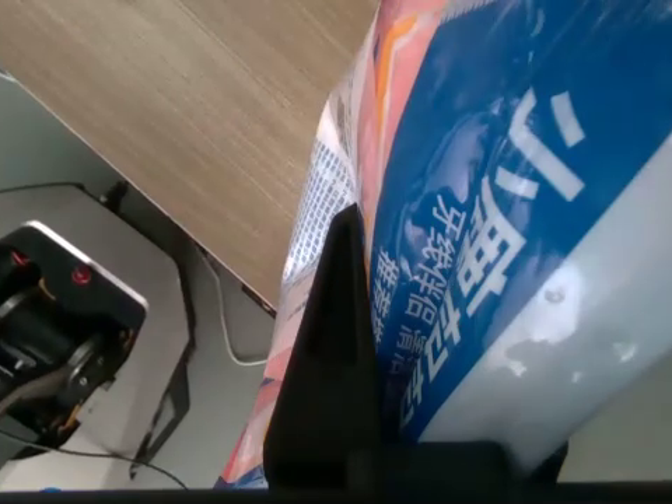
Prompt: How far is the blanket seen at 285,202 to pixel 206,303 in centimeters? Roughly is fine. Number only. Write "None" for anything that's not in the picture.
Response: None

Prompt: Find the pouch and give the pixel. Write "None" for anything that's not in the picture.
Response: 552,240

